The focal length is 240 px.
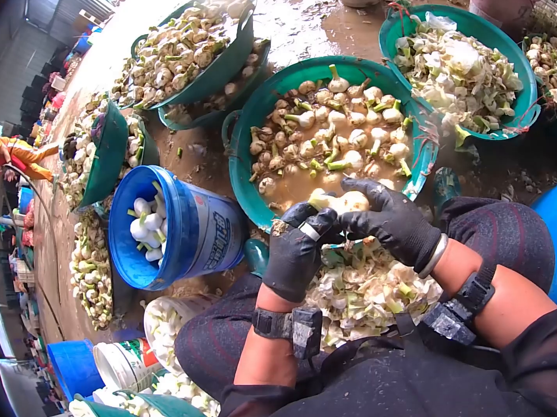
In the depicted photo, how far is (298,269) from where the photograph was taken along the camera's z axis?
0.941 feet

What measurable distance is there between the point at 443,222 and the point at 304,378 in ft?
1.490

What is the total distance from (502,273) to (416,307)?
368 mm

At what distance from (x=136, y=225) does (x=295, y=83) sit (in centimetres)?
65.4

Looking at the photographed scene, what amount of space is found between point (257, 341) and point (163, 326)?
52.9 cm

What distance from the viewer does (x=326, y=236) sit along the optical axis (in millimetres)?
331

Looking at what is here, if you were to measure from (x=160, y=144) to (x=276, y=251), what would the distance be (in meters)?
1.130

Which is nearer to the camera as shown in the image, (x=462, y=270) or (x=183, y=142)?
(x=462, y=270)

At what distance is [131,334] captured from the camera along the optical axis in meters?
1.078

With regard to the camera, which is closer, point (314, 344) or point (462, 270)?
point (462, 270)

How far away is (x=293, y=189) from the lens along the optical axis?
0.676 metres

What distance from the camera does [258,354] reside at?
269 millimetres

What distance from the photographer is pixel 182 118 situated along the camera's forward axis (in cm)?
84.6

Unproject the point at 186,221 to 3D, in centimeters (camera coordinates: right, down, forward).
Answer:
(-20.9, 2.8, 51.5)

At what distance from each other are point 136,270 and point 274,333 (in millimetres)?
532

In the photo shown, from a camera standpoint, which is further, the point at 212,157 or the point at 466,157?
the point at 212,157

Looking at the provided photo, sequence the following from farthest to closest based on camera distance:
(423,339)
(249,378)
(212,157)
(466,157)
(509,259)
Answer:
(212,157) > (466,157) > (423,339) > (249,378) > (509,259)

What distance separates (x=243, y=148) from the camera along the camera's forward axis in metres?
0.720

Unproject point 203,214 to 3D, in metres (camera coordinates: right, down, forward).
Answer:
(-0.197, 0.016, 0.607)

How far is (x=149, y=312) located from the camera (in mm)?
664

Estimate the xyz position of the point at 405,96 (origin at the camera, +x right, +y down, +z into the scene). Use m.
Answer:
(0.334, -0.313, 0.539)

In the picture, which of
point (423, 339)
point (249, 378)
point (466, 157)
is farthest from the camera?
point (466, 157)

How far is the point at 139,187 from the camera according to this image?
646 mm
